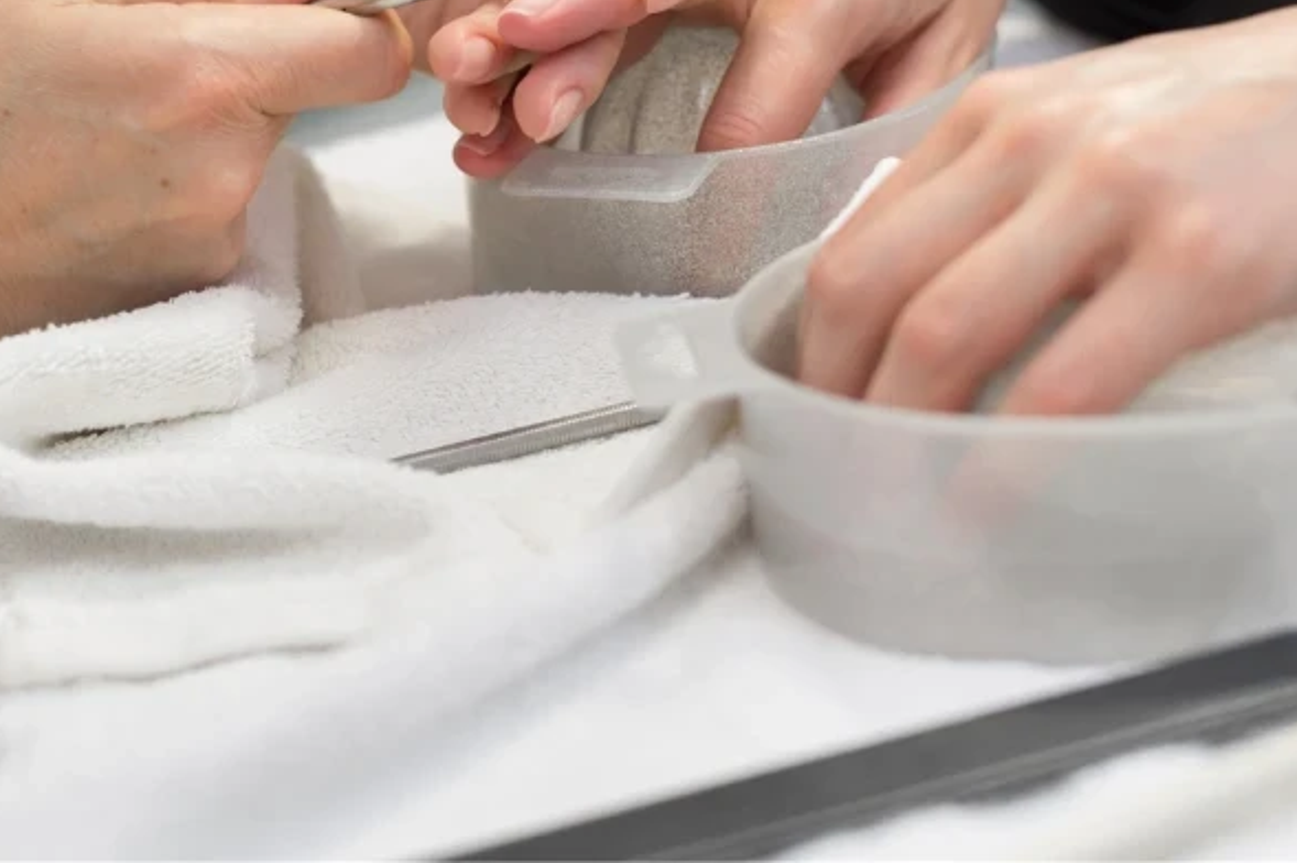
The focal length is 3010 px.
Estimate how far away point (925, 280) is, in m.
0.727
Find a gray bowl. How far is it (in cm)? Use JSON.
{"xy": [674, 188], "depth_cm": 86.6}
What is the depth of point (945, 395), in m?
0.719
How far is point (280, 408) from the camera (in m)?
0.834
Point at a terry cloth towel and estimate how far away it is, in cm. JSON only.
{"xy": [243, 498], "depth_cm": 76.5}
